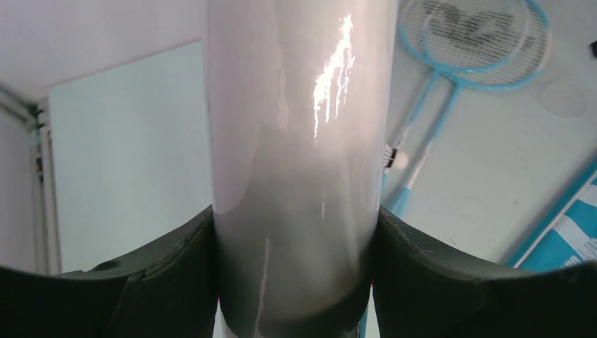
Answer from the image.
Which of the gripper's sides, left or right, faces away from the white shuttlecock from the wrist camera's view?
left
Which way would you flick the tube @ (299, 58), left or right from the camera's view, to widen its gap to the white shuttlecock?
left
